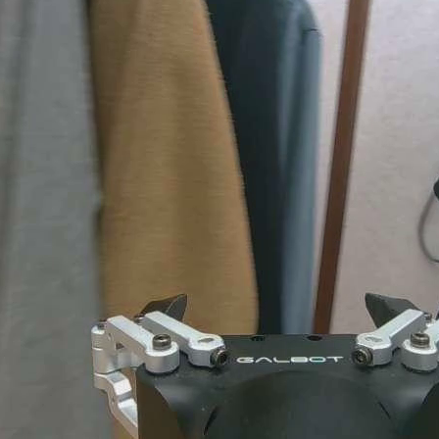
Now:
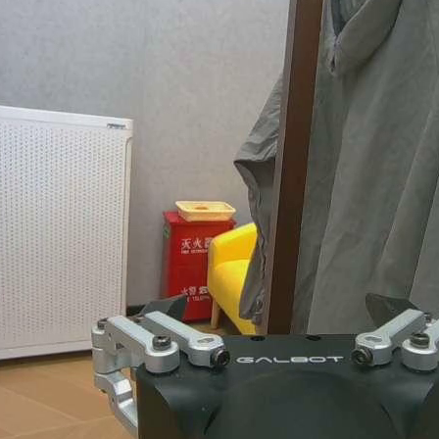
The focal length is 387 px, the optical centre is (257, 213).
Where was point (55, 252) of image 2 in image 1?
out of view
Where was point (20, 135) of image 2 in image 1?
out of view
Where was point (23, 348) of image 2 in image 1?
out of view
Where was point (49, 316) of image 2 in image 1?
out of view
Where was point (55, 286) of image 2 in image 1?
out of view
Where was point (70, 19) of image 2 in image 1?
out of view
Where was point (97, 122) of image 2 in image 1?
out of view
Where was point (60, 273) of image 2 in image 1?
out of view
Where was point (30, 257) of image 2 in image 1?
out of view
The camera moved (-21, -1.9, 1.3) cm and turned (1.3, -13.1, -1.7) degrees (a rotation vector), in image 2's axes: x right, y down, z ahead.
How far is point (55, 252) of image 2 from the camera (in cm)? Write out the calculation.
In image 1: out of view, so can't triangulate
Estimated depth ~ 146.5 cm
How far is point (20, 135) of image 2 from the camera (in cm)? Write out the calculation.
In image 1: out of view, so can't triangulate
Estimated depth ~ 135.4 cm
